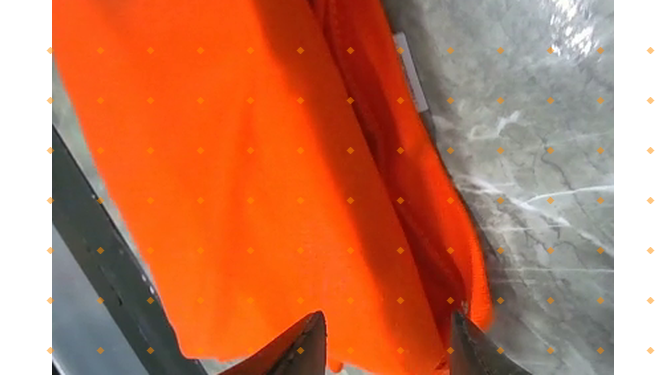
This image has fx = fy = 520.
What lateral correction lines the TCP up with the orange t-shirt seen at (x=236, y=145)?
0.053 metres to the left.

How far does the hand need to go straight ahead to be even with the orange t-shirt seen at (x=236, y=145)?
0.064 metres.

